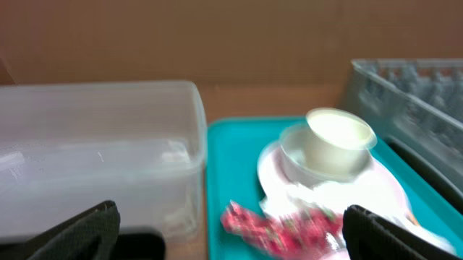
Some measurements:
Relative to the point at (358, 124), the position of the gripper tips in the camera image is lower.
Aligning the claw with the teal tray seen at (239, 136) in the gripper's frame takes 1 centimeter right and 12 centimeters down.
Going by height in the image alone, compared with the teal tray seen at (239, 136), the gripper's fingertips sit lower.
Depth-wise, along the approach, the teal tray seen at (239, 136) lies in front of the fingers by 30 centimeters.
